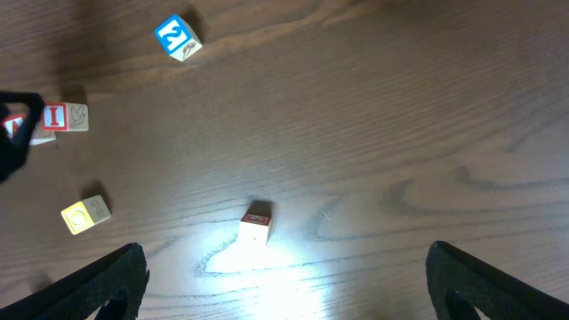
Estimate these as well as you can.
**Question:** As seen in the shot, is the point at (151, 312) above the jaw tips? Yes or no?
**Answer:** no

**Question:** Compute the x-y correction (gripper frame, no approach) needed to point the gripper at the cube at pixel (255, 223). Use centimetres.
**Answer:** 2.8 centimetres left, 11.4 centimetres down

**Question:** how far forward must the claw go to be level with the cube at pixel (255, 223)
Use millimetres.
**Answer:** 172 millimetres

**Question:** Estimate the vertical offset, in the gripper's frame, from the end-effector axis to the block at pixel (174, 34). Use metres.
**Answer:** 0.065 metres up

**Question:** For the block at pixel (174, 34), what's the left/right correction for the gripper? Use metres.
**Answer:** 0.106 metres left

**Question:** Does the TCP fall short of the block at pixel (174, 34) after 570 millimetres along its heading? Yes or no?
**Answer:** no

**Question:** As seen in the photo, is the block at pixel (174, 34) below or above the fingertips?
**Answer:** above

